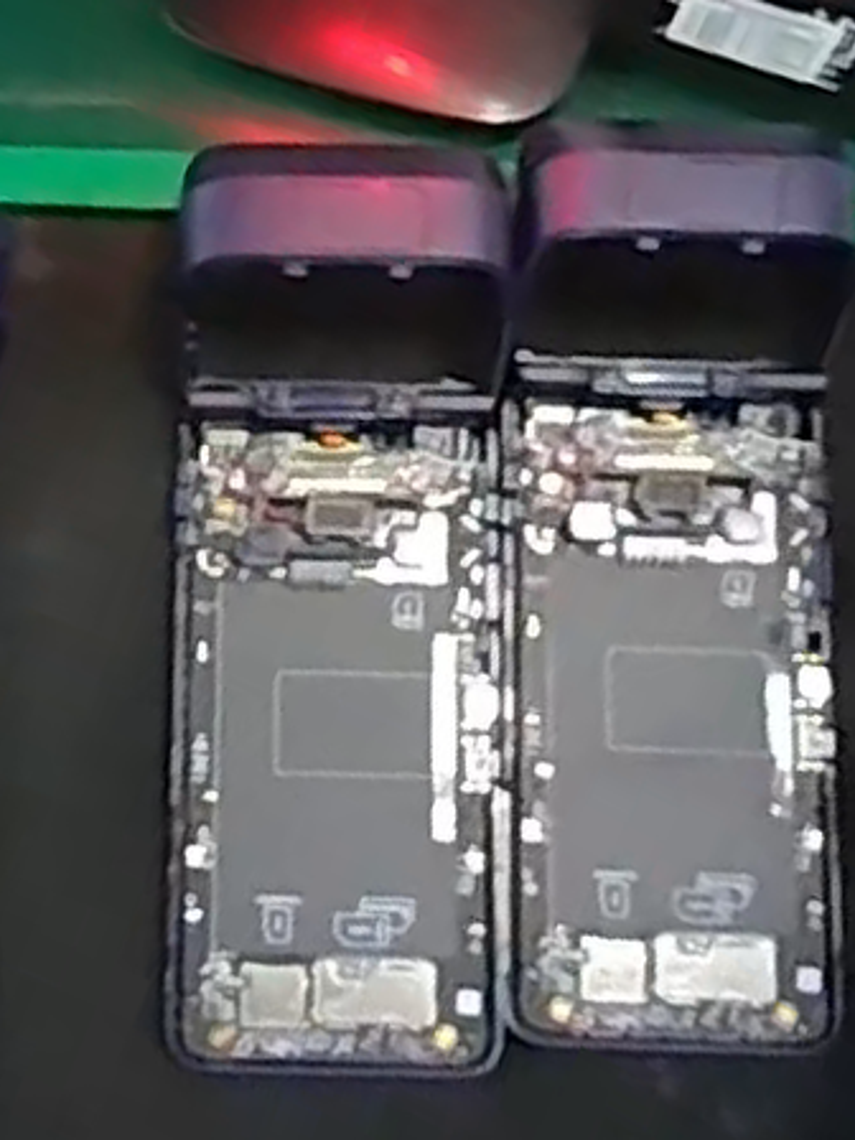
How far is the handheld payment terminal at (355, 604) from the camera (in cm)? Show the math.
Edges: (343, 142), (338, 1072)
Physical span ≈ 22.1 cm
Span in pixels = √((343 − 338)² + (1072 − 142)²) = 930 px
Focal length ≈ 1580 px
Depth = focal length × physical span ÷ span in pixels = 1580 × 22.1 ÷ 930 = 37.5 cm
